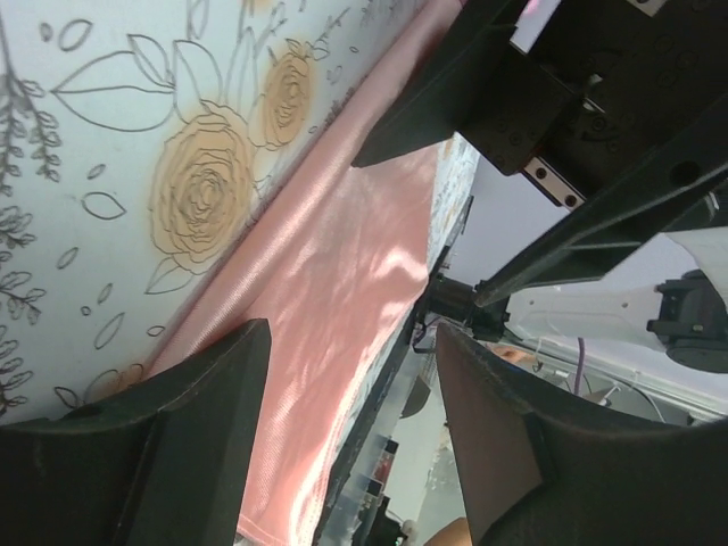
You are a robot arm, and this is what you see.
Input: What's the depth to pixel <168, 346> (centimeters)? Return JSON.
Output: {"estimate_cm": 11.6}
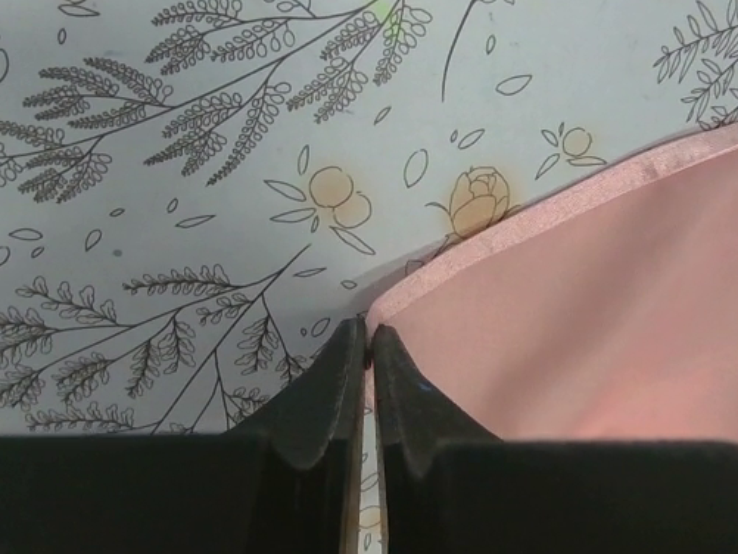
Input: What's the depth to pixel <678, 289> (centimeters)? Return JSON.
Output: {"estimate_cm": 16.9}
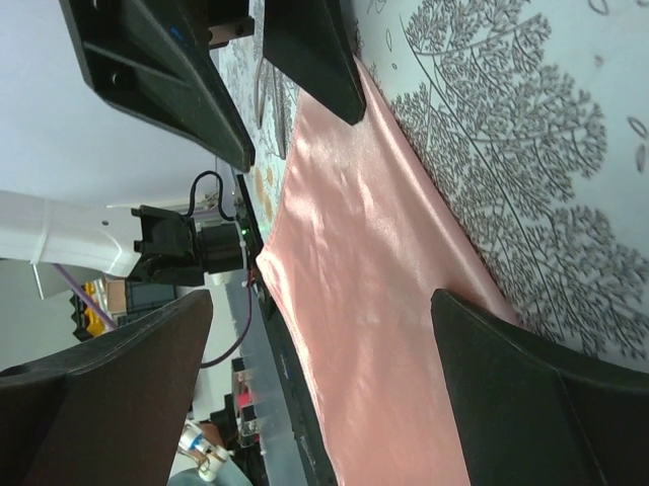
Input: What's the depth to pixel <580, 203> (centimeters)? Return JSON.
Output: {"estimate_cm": 9.5}
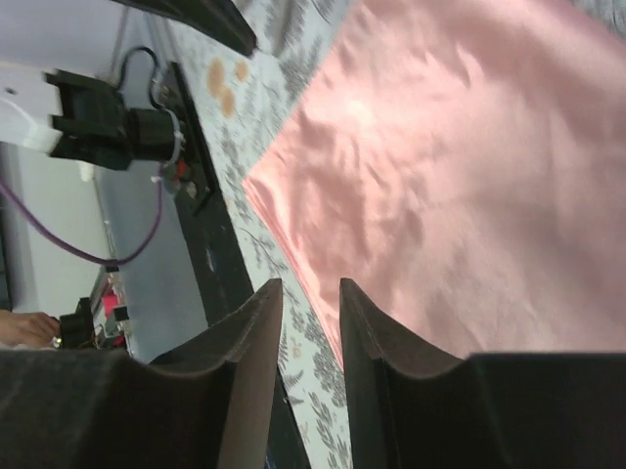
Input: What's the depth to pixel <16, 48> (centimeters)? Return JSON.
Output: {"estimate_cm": 62.0}
